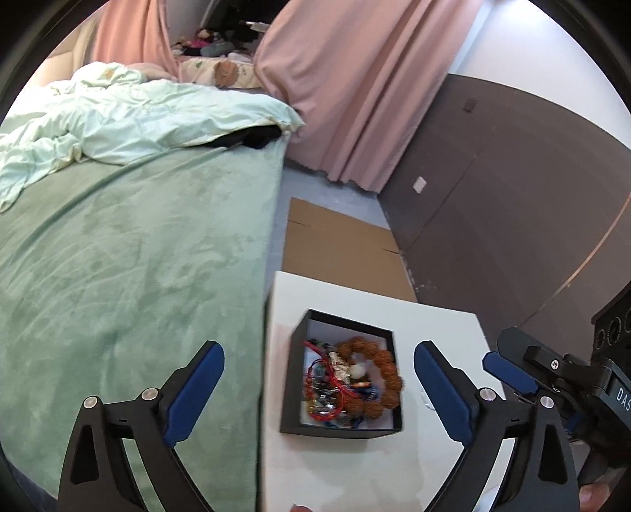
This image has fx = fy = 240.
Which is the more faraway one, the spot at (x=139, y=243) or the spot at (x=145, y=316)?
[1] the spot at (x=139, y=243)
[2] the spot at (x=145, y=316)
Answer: [1] the spot at (x=139, y=243)
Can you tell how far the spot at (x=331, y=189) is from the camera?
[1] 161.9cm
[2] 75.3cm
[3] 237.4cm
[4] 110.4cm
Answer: [1] 161.9cm
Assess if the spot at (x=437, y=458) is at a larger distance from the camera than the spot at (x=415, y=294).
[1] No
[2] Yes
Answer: [1] No
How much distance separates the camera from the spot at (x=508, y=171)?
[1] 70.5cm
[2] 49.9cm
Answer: [1] 70.5cm
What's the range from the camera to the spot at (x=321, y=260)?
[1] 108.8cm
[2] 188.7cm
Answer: [1] 108.8cm
